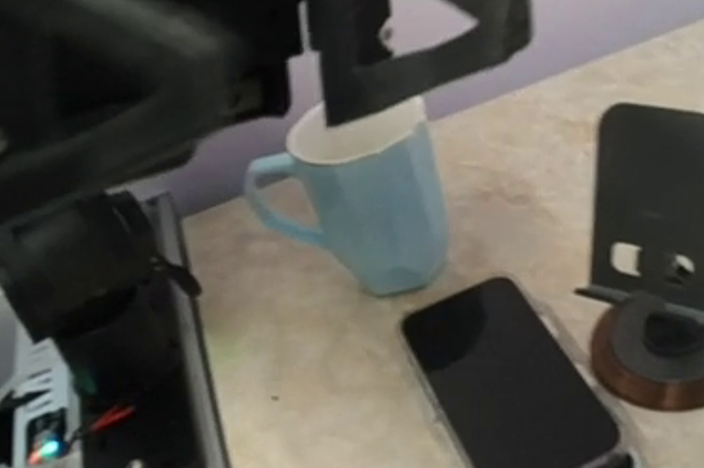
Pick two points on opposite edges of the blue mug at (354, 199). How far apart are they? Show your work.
Physical size: about 11.7 cm
Opposite edges: (250, 207), (443, 193)
Size in the image = sqrt((443 - 250)^2 + (207 - 193)^2) = 194 px
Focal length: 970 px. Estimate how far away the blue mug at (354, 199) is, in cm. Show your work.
Distance from the camera = focal length * physical size / size in the image = 970 * 11.7 / 194 = 58.5 cm
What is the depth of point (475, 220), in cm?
64.2
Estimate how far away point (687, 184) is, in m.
0.436
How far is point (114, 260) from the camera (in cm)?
49.9
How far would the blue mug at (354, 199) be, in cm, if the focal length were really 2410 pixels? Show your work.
Distance from the camera = focal length * physical size / size in the image = 2410 * 11.7 / 194 = 145.3 cm
